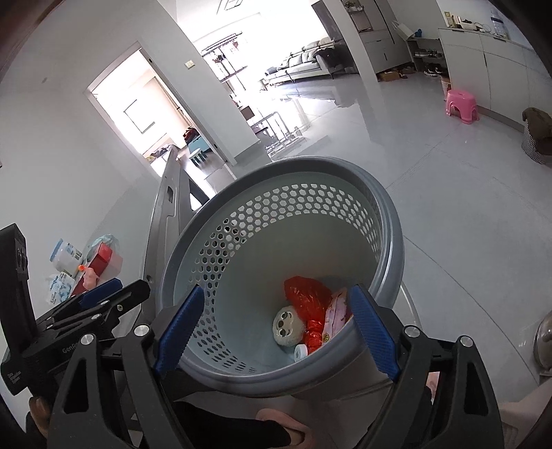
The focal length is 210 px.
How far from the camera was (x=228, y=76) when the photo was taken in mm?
4873

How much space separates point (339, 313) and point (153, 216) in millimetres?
372

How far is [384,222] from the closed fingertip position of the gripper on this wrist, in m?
0.089

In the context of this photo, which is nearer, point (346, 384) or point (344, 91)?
point (346, 384)

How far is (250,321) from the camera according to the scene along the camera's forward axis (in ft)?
1.111

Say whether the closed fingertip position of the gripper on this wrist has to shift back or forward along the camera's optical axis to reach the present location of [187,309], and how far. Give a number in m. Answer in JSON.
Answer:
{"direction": "back", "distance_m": 0.040}

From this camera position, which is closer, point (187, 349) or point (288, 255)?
point (187, 349)

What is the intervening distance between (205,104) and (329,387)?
2.429m

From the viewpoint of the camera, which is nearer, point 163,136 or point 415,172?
point 415,172

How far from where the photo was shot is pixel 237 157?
2.395 metres

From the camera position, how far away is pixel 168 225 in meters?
0.404

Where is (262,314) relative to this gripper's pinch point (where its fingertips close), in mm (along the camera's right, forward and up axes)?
(-27, 240, -107)

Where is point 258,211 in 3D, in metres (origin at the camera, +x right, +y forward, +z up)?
(-0.027, 0.314, 0.036)

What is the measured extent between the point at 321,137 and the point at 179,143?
487.3 centimetres

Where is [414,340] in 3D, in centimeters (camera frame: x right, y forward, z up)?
(5.3, 6.1, -4.0)

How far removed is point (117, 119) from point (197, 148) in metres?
3.812

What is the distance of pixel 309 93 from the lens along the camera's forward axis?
3.150 m

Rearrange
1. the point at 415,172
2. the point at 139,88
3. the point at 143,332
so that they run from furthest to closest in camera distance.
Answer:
1. the point at 139,88
2. the point at 415,172
3. the point at 143,332

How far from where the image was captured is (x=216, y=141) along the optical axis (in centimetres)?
215.3

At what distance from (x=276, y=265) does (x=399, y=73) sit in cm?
354.2

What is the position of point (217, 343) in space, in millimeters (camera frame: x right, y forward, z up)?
(-72, 225, -129)

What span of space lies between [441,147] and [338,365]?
5.309 ft

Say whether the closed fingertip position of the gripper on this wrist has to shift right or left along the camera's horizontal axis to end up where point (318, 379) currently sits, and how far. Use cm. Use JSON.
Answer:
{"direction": "right", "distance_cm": 2.3}

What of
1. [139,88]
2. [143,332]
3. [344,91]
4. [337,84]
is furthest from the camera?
[139,88]

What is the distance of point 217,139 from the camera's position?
7.041ft

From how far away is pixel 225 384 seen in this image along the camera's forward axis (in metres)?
0.116

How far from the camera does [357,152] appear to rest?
1.445 m
